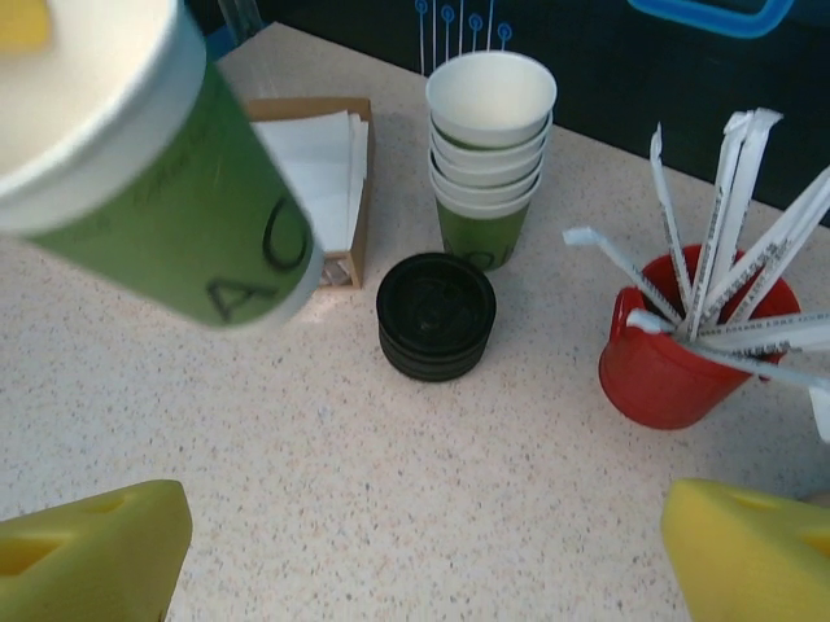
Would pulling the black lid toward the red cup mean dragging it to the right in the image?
yes
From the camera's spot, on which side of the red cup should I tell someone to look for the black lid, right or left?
left
